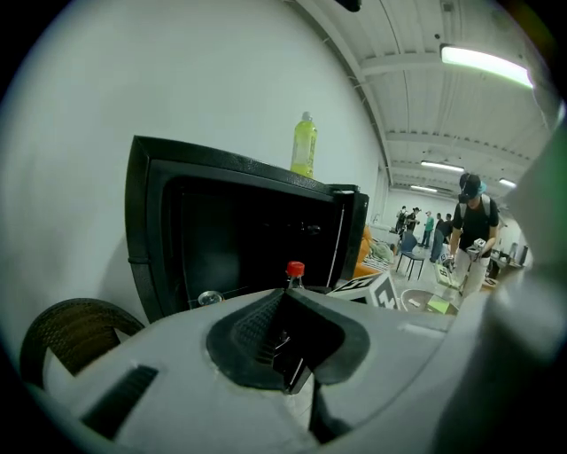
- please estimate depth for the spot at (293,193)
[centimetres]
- Looks like 20.2cm.
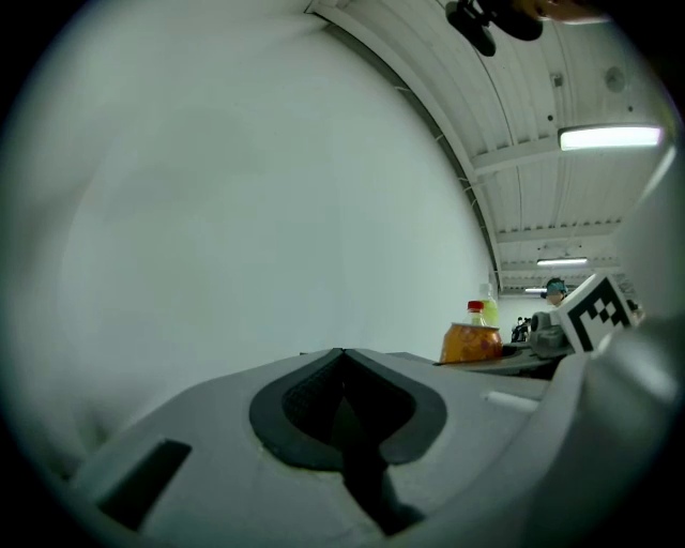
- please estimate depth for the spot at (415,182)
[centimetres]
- Looks like 73.7cm.
